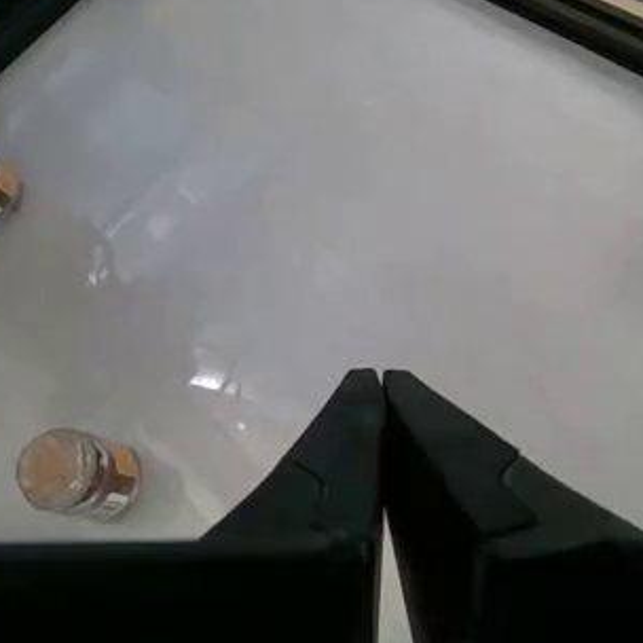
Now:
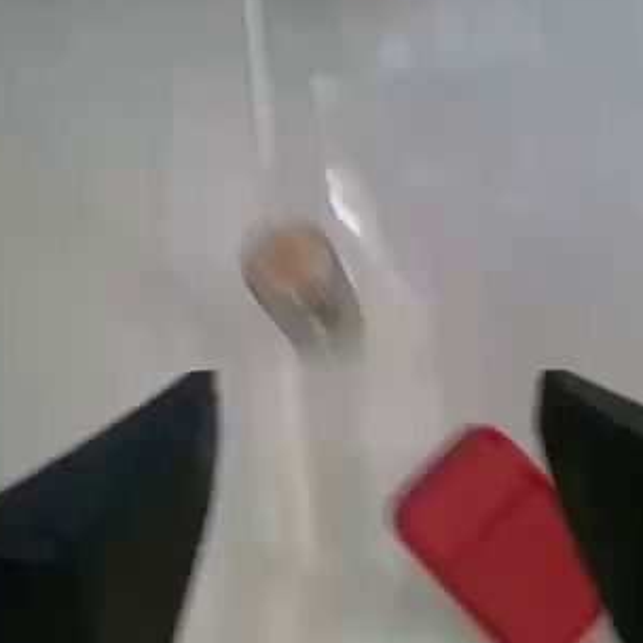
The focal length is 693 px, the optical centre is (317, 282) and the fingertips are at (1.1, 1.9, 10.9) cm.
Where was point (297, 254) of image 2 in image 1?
[54, 454]
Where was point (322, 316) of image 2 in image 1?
[109, 487]
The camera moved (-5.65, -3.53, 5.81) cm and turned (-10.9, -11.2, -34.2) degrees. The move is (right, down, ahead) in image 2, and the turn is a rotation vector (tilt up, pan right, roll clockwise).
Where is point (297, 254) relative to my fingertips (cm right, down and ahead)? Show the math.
Match in image 1: (54, 454)
Lens distortion: small
Without the rotation = (54, 454) rotated by (10.9, 11.2, 34.2) degrees = (185, 193)
Parallax in x = 185 − 297 = -112 px
Pixels from centre = 185 − 317 = -132 px
Depth = (focal length × move right − pixels from centre × move ahead) ÷ parallax = (693 × (-5.65) − (-132) × 5.81) ÷ (-112) = (-3915.45 − (-766.92)) ÷ (-112) = -3148.53 ÷ (-112) = 28.1 cm
Right of the camera = (x − centre x) × depth ÷ focal length = (297 − 317) × 28.1 ÷ 693 = -0.8 cm
Down from the camera = (y − centre y) × depth ÷ focal length = (254 − 282) × 28.1 ÷ 693 = -1.1 cm
Offset = (right, down, depth) − fingertips = (-0.8, -1.1, 28.1) − (1.1, 1.9, 10.9) = (-1.9, -3.0, 17.2) cm
Between the fingers? no
